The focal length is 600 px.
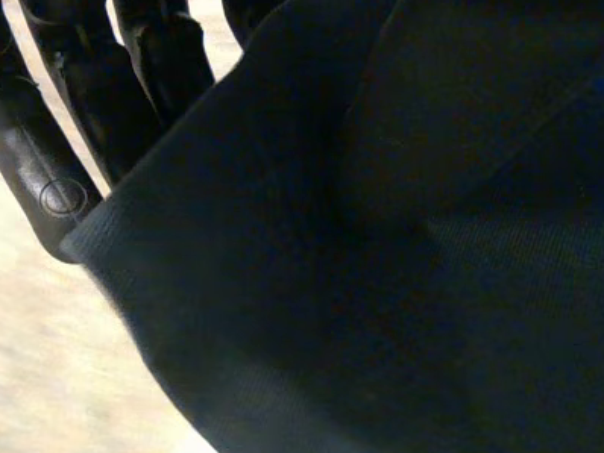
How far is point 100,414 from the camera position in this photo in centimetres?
58.7

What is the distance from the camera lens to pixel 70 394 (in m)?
0.58

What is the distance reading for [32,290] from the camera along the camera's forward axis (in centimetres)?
57.0

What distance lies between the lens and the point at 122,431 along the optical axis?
1.949ft

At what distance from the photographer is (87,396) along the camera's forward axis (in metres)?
0.58

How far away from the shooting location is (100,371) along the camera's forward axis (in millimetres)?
590

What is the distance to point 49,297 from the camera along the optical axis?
1.888 ft

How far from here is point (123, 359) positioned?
59.9 cm
